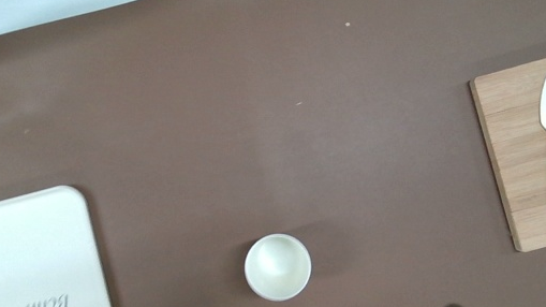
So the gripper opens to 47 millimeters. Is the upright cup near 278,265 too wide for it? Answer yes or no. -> Yes.
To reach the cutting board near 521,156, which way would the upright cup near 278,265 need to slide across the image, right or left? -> Right.
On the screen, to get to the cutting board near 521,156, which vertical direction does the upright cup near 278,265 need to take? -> Up.
